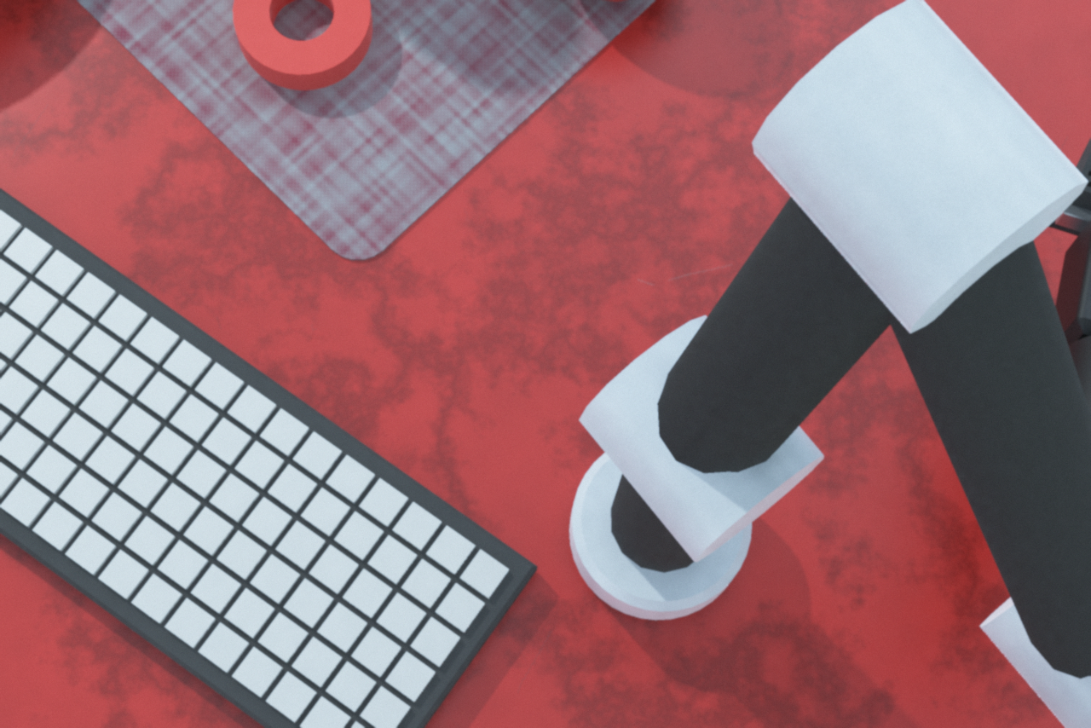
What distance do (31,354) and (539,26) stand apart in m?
0.297

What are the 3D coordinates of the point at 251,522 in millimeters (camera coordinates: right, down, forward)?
(-135, 73, 869)

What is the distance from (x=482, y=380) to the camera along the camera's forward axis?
908 millimetres

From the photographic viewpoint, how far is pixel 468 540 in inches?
34.26

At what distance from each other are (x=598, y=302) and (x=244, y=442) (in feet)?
0.599

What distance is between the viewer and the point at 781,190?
93.9 cm

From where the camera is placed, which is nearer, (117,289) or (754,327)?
(754,327)

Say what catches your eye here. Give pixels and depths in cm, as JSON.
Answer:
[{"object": "keyboard", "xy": [226, 505], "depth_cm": 87.1}]

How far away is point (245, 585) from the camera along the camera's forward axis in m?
0.865

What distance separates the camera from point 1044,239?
0.936 m

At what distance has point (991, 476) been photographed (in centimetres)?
60.6

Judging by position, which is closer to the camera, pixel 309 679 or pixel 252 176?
pixel 309 679

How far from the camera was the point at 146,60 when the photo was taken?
945mm

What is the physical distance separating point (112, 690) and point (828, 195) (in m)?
0.486

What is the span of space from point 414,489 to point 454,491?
23 mm

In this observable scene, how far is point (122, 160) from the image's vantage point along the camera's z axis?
93.3 centimetres

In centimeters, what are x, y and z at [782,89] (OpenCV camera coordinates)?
(11.9, -13.8, 95.4)

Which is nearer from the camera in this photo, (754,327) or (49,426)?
(754,327)
